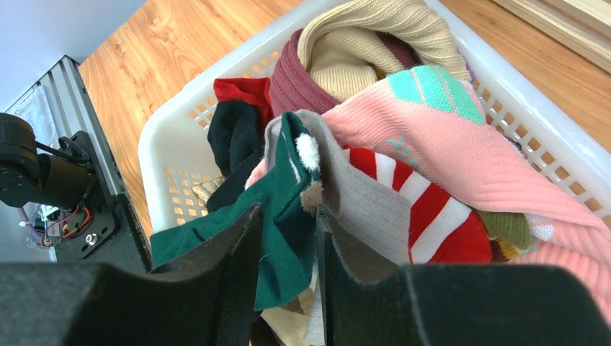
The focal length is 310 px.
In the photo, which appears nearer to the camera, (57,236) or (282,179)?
(282,179)

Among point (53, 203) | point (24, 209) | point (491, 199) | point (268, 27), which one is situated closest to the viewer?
point (491, 199)

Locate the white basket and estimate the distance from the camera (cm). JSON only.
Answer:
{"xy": [162, 154], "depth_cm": 27.5}

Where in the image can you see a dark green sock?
(288, 209)

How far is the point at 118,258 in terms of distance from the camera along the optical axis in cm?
37.7

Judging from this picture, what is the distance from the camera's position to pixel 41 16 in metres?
0.518

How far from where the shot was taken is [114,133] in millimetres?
459

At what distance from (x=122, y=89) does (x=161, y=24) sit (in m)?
0.124

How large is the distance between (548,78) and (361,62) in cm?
18.1

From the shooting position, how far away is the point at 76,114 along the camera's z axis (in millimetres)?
509

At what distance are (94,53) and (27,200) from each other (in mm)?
317

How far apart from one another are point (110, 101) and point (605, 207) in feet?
1.901

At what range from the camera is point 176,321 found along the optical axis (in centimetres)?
5.2

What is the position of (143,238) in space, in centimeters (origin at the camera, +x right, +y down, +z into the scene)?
(-20.3, 8.5, 39.2)

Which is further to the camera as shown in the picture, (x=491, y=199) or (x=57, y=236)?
(x=57, y=236)

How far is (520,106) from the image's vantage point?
0.177 m

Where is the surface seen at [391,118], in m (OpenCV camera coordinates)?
(0.052, -0.031, 0.181)

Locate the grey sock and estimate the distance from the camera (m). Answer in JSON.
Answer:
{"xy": [361, 205], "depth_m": 0.146}

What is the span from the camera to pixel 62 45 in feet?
1.846

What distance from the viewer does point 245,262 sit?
98 millimetres
